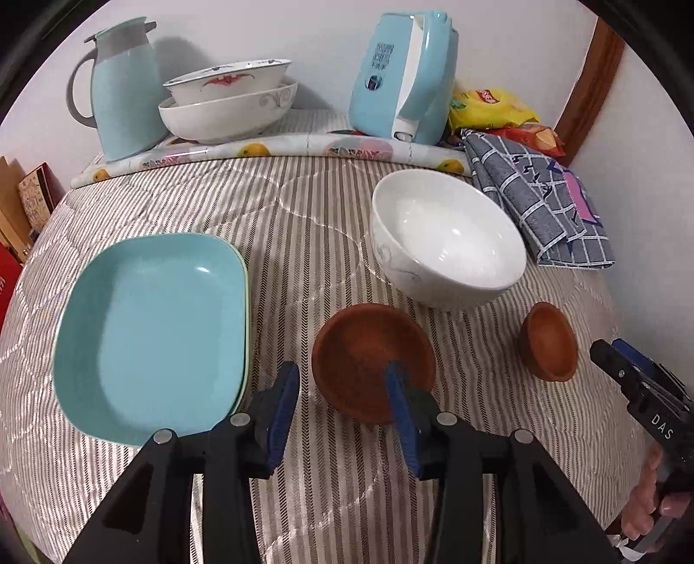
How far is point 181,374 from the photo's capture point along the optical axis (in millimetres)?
143

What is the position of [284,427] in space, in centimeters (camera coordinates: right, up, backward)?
(-2.0, -4.3, -8.3)

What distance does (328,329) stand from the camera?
0.151 meters

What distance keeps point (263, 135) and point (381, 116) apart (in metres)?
0.157

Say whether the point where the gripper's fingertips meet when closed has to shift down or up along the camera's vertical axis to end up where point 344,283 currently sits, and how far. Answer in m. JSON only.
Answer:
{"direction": "up", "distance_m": 0.049}

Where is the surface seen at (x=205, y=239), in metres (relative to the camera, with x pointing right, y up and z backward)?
(-0.095, 0.043, -0.163)

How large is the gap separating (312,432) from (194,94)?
0.357 metres

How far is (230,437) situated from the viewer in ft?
0.220

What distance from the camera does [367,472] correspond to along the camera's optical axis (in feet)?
0.452

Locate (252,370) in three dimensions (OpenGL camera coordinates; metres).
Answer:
(-0.058, -0.045, -0.161)

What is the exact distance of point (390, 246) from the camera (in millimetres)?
152

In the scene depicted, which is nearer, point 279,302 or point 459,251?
point 279,302

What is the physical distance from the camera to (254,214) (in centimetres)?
22.8

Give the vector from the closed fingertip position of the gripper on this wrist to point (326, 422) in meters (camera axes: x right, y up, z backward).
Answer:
(-0.010, -0.039, -0.021)

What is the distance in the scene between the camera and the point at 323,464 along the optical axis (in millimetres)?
138

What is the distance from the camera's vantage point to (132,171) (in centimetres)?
24.6

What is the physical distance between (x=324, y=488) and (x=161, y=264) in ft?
0.623

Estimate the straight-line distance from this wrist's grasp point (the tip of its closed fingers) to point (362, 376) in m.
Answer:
0.036

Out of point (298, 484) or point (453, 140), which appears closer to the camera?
point (298, 484)

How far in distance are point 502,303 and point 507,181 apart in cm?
14.4

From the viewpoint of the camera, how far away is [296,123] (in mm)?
336

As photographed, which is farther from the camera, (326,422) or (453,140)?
(453,140)

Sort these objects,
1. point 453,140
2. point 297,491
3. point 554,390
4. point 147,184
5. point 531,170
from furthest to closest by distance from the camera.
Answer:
point 453,140
point 531,170
point 147,184
point 554,390
point 297,491

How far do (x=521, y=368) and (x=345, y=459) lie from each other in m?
0.162

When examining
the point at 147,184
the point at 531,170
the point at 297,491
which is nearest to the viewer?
the point at 297,491

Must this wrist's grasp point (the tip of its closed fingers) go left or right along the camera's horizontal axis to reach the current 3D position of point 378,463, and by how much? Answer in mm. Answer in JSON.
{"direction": "right", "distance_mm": 22}

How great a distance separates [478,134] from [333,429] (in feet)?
1.173
